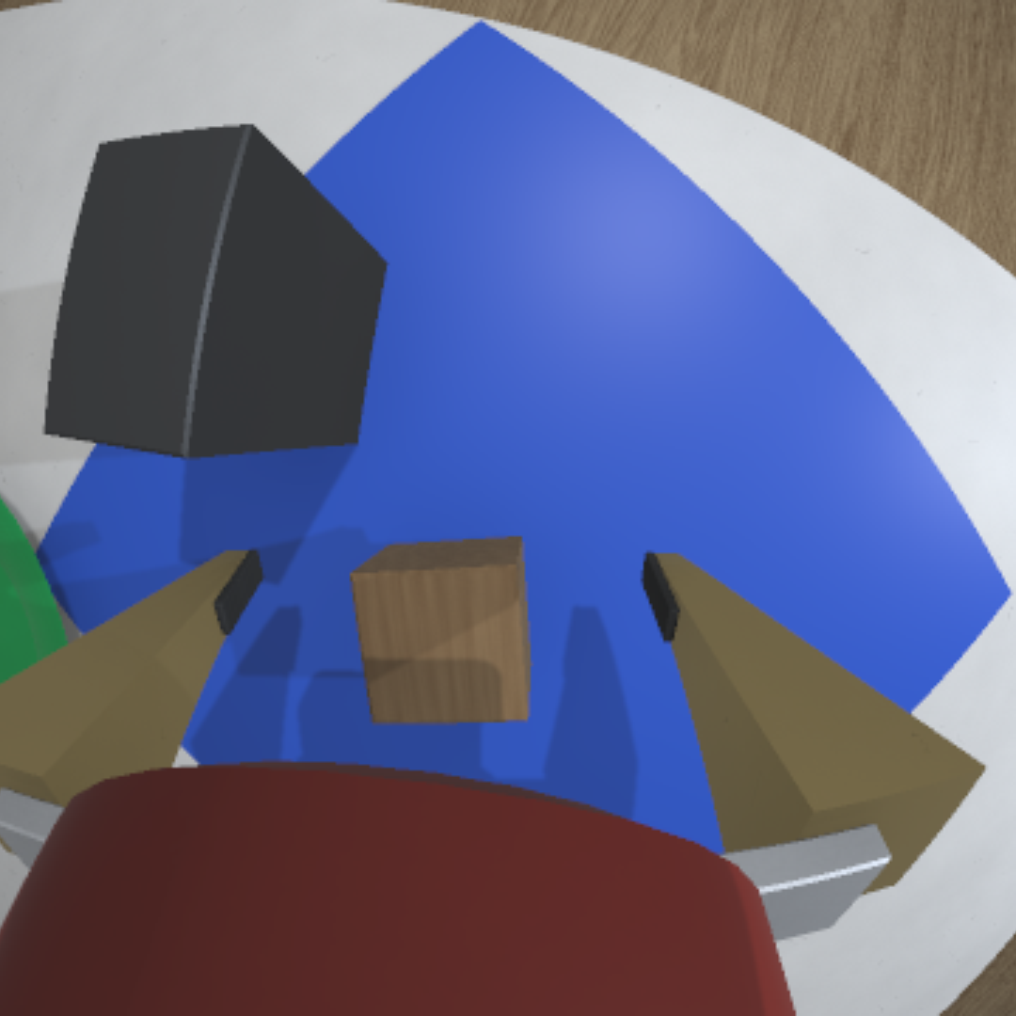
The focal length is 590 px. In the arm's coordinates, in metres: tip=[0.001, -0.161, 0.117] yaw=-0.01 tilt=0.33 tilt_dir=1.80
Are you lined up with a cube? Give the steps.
Cube: pixel (444, 630)
Where the gripper would land: (478, 522)
Error right in the picture ≈ -0.004 m
Error up in the picture ≈ -0.021 m
Picture right, in the arm's axes = (cos(yaw), sin(yaw)) = (cos(-0.01), sin(-0.01)) = (1.000, -0.010)
Picture up, in the arm's axes = (-sin(yaw), cos(yaw)) = (0.010, 1.000)
Move = error right * picture right + error up * picture up = -0.004 * (1.000, -0.010) + (-0.021) * (0.010, 1.000) = (-0.004, -0.021) m
Goal = tip + move = (0.001, -0.161) + (-0.004, -0.021) = (-0.003, -0.182) m
Length of the move = sqrt((-0.004)^2 + (-0.021)^2) = 0.021 m
Lined up (within 0.02 m)? 0.021 >= 0.02, so no
